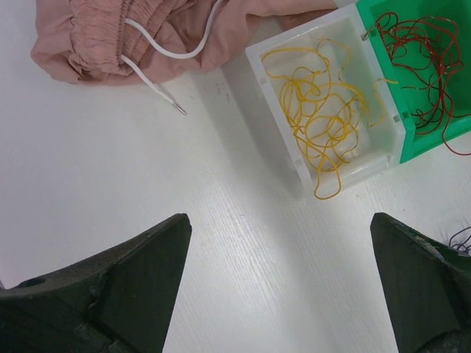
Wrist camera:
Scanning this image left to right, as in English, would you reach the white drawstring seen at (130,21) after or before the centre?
before
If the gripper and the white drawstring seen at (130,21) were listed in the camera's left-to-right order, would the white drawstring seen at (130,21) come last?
no
